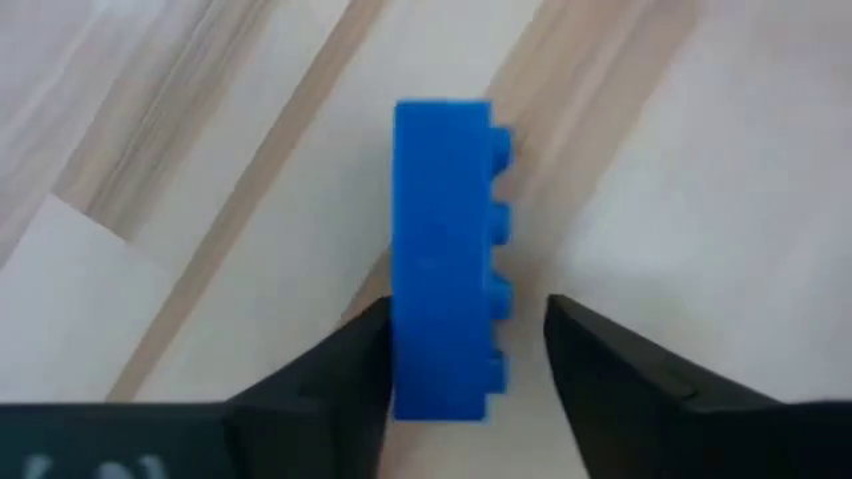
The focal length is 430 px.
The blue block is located 2.9 centimeters from the end effector's fingertips.
